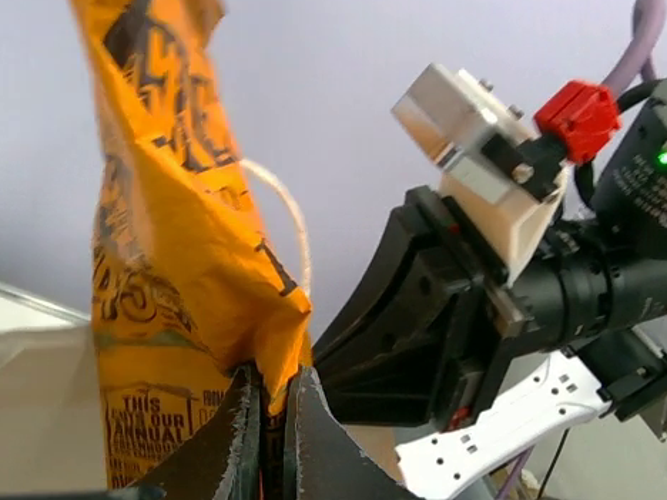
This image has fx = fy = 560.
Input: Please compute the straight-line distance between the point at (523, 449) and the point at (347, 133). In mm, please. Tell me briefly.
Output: My estimate is 353mm.
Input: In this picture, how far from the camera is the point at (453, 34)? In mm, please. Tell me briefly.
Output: It's about 558mm away.
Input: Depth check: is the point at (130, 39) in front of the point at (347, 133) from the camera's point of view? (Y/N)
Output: Y
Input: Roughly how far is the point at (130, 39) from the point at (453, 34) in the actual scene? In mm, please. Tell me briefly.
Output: Around 492mm, point to point.
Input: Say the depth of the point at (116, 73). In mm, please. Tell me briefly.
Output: 120mm, roughly.
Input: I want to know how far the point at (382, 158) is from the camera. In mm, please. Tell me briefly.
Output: Roughly 626mm.
